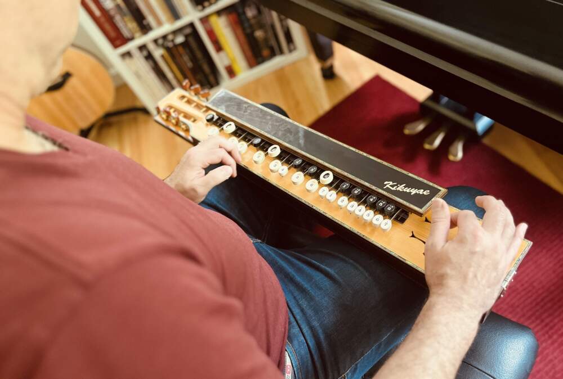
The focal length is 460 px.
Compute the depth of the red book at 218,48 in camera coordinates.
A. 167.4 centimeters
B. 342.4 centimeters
A

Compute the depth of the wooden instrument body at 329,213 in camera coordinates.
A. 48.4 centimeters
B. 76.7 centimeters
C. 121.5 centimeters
B

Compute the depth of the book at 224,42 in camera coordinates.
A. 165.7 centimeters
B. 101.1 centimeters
A

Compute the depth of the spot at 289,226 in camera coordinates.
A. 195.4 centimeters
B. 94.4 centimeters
B

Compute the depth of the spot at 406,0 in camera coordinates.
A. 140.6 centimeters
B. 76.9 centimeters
B

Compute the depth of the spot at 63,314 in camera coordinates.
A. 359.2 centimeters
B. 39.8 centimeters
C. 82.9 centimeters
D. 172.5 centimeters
B

